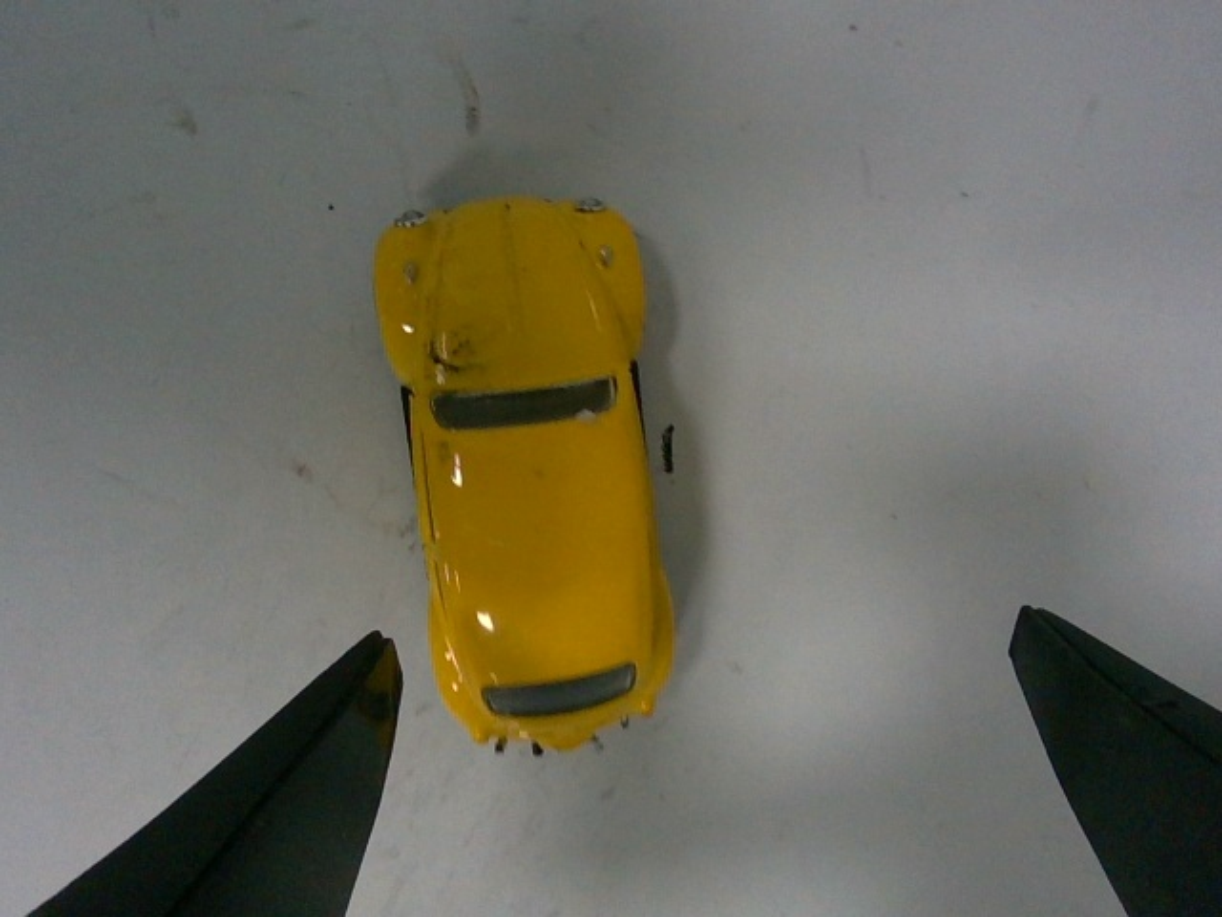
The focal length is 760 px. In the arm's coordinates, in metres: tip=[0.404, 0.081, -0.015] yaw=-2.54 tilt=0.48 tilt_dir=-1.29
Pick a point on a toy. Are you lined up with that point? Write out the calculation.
Toy: pixel (526, 469)
Spot straight below the gripper: (633, 593)
Gap right in the picture: about -0.018 m
Gap up in the picture: about 0.020 m
Picture right, in the arm's axes = (cos(yaw), sin(yaw)) = (cos(-2.54), sin(-2.54)) = (-0.824, -0.566)
Picture up, in the arm's axes = (-sin(yaw), cos(yaw)) = (0.566, -0.824)
Move = gap right * picture right + gap up * picture up = -0.018 * (-0.824, -0.566) + 0.020 * (0.566, -0.824) = (0.026, -0.006) m
New position = tip + move = (0.404, 0.081) + (0.026, -0.006) = (0.430, 0.075) m
Distance to move = sqrt(0.026^2 + (-0.006)^2) = 0.027 m
Lined up (within 0.02 m)? 0.027 >= 0.02, so no
